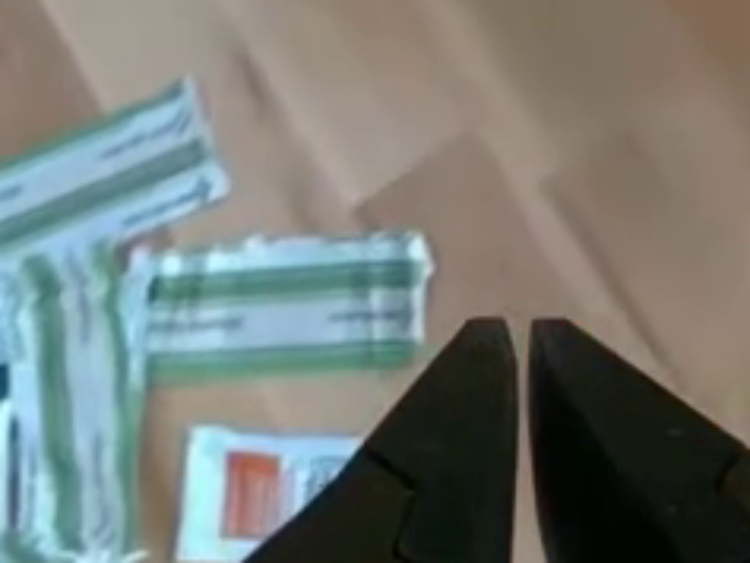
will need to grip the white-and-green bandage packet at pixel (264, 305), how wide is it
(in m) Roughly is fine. 0.03 m
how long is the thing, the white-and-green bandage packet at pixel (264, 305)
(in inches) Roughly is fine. 3 in
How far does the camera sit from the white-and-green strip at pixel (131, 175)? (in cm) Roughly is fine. 28 cm
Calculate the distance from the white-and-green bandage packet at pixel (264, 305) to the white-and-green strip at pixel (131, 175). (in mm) 52 mm
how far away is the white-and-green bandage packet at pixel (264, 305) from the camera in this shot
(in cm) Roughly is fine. 26 cm
